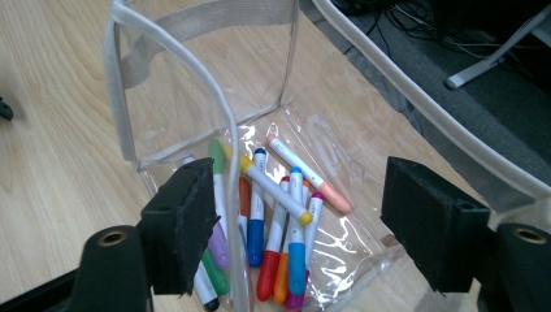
The estimated depth of pixel column 355, row 102 from the camera is 42.6 cm.
Of pixel column 242, row 51 and pixel column 16, row 168, the camera is farther from pixel column 242, row 51.
In camera coordinates, pixel column 390, row 27 has a depth of 162.0 cm.
The distance between the camera and pixel column 356, row 250 comes out to 32.2 cm.
